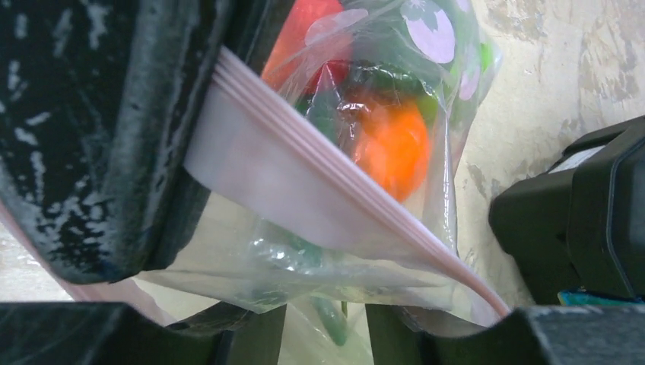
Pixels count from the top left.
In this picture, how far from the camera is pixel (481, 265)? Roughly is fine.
28 centimeters.
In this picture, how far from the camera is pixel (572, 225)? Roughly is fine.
20 centimeters.
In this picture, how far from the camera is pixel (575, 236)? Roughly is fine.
20 centimeters.
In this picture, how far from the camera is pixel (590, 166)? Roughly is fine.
21 centimeters.
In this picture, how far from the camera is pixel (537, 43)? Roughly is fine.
35 centimeters.
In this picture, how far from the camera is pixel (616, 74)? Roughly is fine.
38 centimeters.
